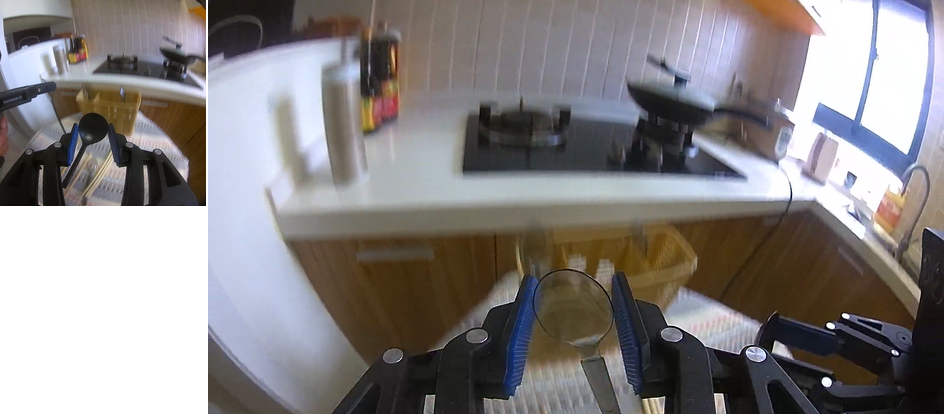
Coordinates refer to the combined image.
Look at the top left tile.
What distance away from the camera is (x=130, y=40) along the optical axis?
757 mm

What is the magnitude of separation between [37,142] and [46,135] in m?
0.06

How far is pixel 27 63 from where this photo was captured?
0.41 metres

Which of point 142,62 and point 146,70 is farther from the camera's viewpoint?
point 142,62

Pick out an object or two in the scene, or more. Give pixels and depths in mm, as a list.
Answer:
- yellow slotted plastic utensil basket (110, 109): 274 mm
- black plastic spoon (93, 129): 114 mm

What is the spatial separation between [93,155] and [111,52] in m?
0.92

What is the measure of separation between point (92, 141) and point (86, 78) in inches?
16.64

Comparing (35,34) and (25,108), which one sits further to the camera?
(35,34)

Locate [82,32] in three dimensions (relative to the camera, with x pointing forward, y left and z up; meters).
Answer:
(0.811, 0.199, 0.743)

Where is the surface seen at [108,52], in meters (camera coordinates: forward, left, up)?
(0.898, -0.061, 0.509)

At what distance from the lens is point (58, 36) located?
689 mm

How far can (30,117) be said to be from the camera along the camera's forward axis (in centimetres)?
49.6

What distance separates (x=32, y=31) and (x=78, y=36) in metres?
0.52

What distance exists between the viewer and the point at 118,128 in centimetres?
32.3

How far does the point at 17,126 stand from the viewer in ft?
2.18

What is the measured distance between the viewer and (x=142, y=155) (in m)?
0.07

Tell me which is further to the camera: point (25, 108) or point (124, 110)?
point (25, 108)

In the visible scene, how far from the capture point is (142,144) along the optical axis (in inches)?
11.59
